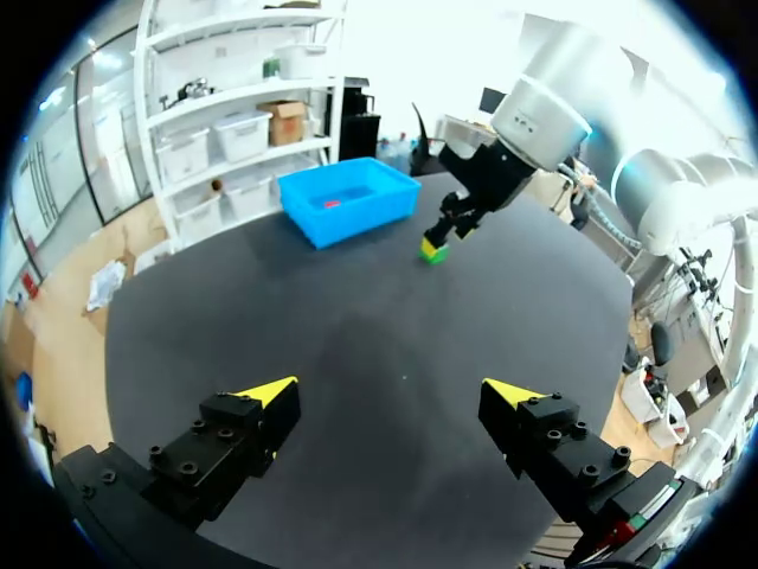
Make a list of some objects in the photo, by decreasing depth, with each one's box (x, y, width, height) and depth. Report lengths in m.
1. black computer monitor: [478, 88, 28, 26], 2.195 m
2. white plastic basket: [225, 177, 46, 42], 1.267 m
3. white plastic basket: [176, 194, 47, 50], 1.127 m
4. brown cardboard box: [258, 101, 49, 45], 1.044 m
5. white metal shelf: [155, 138, 177, 60], 0.972 m
6. white plastic basket: [213, 110, 59, 52], 0.933 m
7. blue plastic bin: [278, 158, 142, 91], 0.443 m

